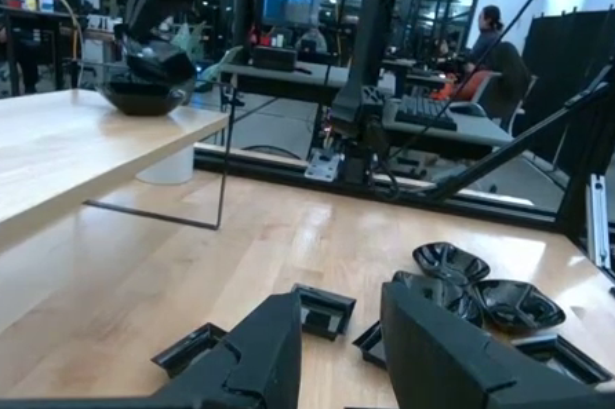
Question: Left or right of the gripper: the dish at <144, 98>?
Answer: Left.

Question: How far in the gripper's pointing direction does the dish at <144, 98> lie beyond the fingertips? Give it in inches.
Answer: 12.7 in.

